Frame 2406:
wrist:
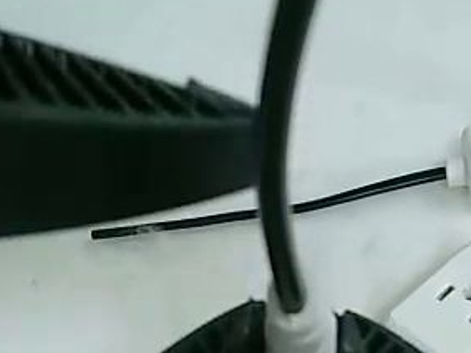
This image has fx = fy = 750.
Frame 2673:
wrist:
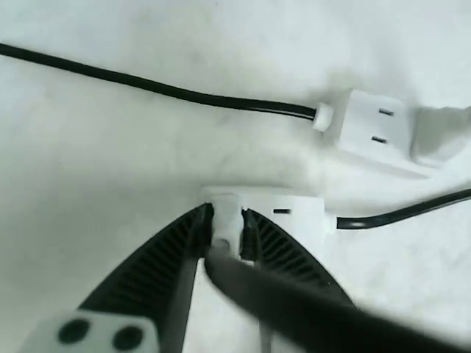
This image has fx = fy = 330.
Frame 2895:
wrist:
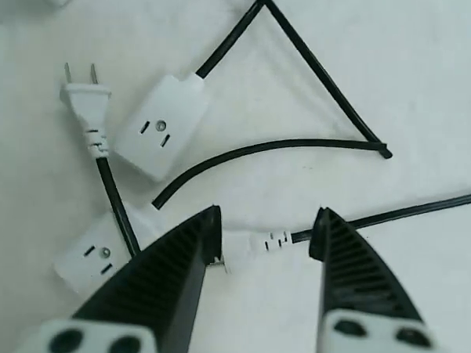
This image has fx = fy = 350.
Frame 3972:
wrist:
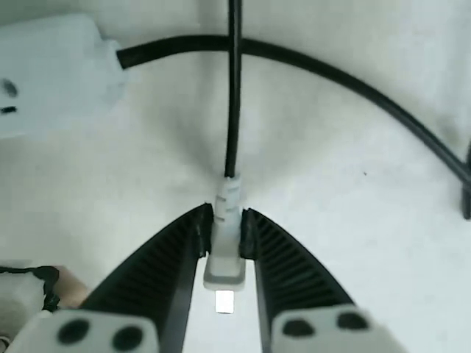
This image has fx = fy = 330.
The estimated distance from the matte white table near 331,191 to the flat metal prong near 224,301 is 6cm.
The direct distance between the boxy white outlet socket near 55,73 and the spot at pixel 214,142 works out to 5cm.
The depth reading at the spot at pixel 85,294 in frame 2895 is 18cm.
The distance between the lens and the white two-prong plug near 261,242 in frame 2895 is 19cm.
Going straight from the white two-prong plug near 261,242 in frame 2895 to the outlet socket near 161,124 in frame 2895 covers 8cm.
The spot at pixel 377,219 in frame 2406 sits 26cm from the camera.
